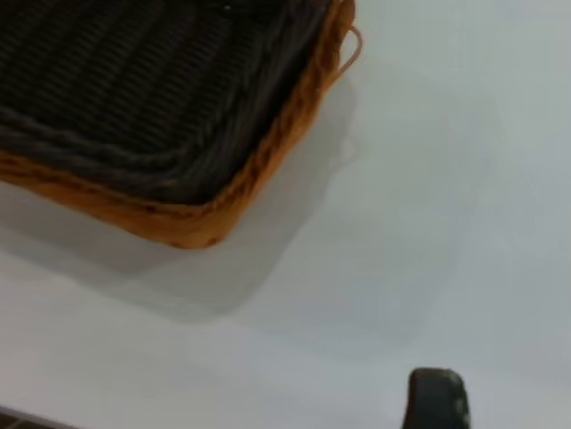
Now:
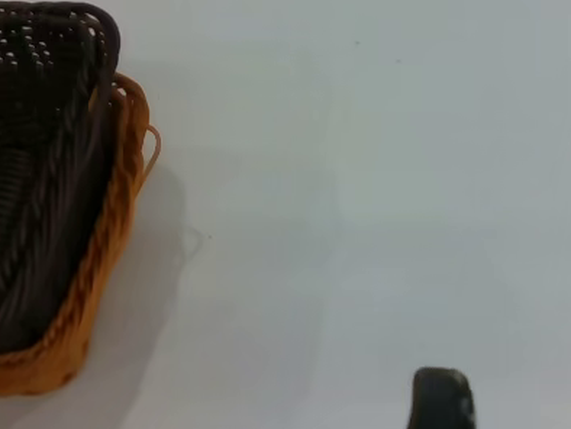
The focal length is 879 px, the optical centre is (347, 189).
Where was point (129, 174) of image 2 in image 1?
[324, 69]
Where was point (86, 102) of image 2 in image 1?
out of view
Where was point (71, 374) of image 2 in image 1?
[216, 239]
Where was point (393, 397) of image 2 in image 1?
[508, 356]
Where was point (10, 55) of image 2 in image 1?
out of view
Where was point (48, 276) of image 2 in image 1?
[237, 144]
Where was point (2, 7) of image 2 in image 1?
out of view
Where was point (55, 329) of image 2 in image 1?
[226, 195]
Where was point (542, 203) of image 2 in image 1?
out of view
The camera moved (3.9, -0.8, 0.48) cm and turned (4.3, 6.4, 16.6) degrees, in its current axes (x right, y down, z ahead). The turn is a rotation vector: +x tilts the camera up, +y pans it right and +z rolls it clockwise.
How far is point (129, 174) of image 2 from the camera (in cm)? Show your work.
In image 1: (324, 69)
Lens distortion: small
Without the rotation = (324, 69) rotated by (-4.3, -6.4, -16.6) degrees = (203, 160)
Parallax in x = 203 - 129 = 74 px
Pixels from centre = 203 - 347 = -144 px
Depth = (focal length × move right - pixels from centre × move ahead) / parallax = (879 × 3.9 - (-144) × 0.48) / 74 = (3428.1 - (-69.12)) / 74 = 3497.22 / 74 = 47.3 cm
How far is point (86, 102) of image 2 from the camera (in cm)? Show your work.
In image 1: out of view, so can't triangulate
Depth by eye ≈ 43.4 cm
